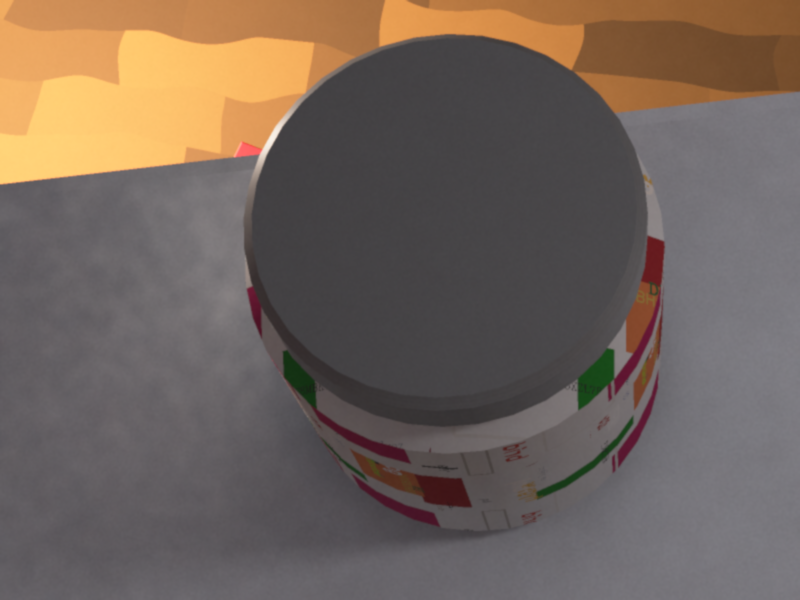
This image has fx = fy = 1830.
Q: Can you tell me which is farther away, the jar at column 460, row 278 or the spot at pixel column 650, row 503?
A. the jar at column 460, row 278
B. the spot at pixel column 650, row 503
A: B.
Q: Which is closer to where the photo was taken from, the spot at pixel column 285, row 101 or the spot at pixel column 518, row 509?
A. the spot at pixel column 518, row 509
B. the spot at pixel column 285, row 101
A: A.
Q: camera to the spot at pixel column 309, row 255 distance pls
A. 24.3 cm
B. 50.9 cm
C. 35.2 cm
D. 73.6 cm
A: C.
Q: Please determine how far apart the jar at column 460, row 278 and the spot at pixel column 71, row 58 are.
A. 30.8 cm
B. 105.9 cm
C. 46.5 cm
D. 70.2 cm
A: D.
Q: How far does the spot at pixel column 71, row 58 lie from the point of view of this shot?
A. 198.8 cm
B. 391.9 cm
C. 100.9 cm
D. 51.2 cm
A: C.
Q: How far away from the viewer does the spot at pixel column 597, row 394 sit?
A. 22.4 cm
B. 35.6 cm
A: B.
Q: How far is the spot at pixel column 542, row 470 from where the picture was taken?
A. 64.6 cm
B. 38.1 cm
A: B.
